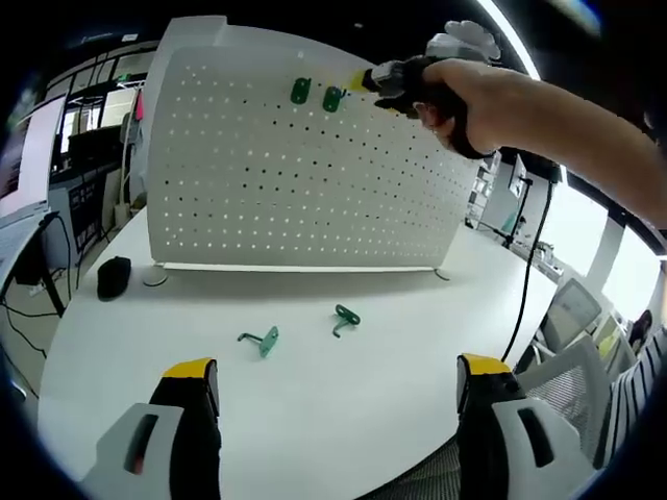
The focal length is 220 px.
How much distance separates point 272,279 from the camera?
1.240ft

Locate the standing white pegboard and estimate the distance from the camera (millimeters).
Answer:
(292, 198), 347 millimeters

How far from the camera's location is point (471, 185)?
1.652 feet

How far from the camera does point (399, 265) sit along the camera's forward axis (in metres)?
0.534

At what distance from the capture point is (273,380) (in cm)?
20.9

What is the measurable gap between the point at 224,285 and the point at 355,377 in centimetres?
24.2

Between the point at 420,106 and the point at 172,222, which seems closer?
the point at 420,106

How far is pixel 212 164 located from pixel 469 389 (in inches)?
14.37

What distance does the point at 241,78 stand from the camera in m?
0.215

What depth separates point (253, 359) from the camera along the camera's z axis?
0.739 feet

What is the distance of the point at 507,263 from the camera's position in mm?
1030

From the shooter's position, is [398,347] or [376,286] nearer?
[398,347]

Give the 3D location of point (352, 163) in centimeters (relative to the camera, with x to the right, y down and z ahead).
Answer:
(2.9, -16.1, 35.4)

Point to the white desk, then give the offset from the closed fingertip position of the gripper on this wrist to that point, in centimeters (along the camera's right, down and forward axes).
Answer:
(344, 417), offset (1.2, 11.8, 6.4)

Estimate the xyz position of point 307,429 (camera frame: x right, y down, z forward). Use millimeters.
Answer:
(-27, 169, 167)

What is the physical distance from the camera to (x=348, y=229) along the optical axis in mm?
420

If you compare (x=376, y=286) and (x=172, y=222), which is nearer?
(x=172, y=222)

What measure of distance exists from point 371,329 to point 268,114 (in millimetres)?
361

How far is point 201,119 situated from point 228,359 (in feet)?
1.056
